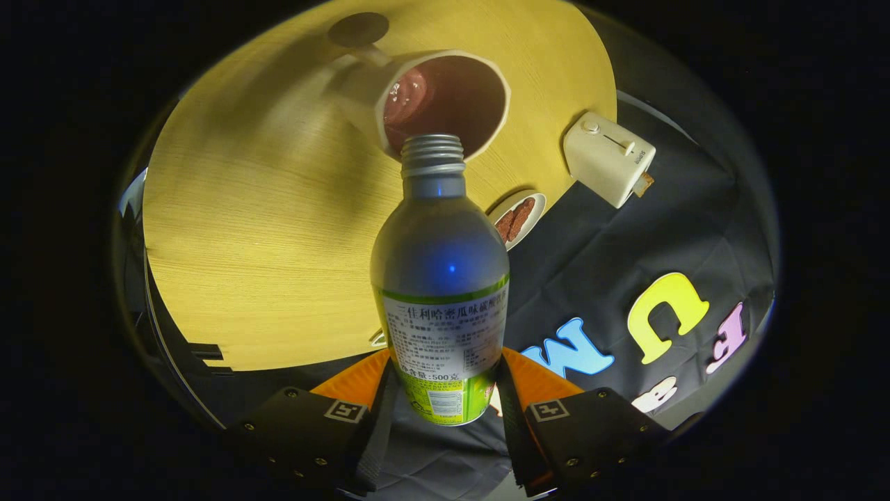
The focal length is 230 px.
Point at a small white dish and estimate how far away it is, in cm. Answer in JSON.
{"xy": [526, 193], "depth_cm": 41.4}
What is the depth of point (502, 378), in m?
0.112
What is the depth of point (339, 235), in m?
0.267
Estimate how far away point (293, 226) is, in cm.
21.1
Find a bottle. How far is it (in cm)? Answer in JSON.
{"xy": [440, 265], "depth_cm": 7.8}
